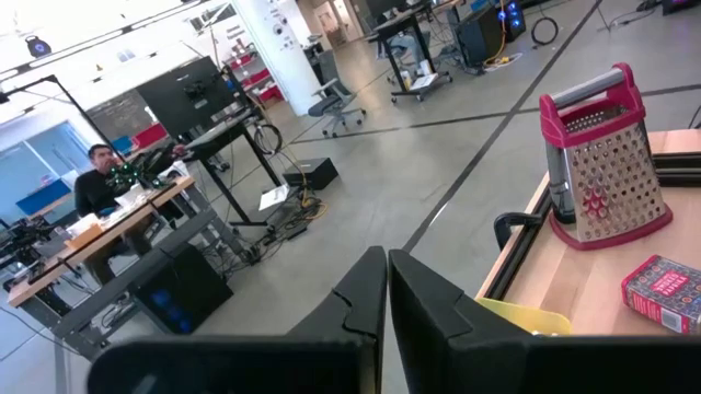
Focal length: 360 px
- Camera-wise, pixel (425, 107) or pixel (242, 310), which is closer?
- Pixel (242, 310) is in front.
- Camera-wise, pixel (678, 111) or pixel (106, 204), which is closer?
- Pixel (678, 111) is in front.
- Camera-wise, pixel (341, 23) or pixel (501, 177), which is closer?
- Pixel (501, 177) is in front.
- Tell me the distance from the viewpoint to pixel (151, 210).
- Its depth is about 2.51 m.
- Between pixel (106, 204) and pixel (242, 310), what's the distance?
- Estimated: 1.41 m.
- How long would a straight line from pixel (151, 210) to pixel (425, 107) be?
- Around 2.93 m.
